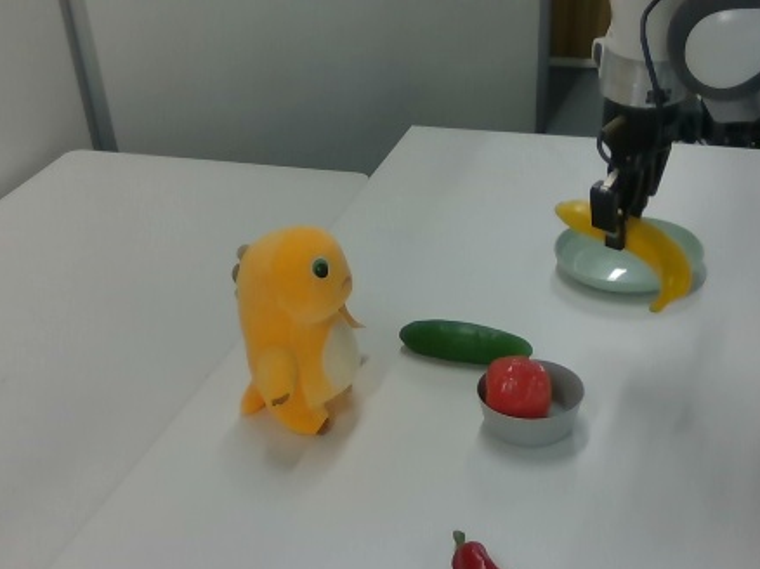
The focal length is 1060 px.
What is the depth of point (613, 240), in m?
1.174
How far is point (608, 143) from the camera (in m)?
1.102
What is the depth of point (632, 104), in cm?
105.0
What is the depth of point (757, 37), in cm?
88.0
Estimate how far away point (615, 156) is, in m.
1.102
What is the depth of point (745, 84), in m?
0.909
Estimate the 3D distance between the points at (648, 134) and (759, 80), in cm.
17.3
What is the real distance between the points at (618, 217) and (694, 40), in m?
0.257
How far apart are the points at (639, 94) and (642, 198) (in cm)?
15.6
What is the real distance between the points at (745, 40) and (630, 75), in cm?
16.0
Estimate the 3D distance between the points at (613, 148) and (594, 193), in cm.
4.9
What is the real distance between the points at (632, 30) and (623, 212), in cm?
20.4
